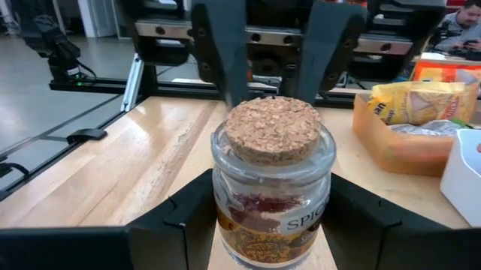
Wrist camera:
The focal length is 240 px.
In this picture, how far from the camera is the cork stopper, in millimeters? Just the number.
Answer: 74
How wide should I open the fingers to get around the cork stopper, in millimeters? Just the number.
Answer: 28
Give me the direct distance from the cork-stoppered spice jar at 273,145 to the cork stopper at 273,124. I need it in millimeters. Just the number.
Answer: 10
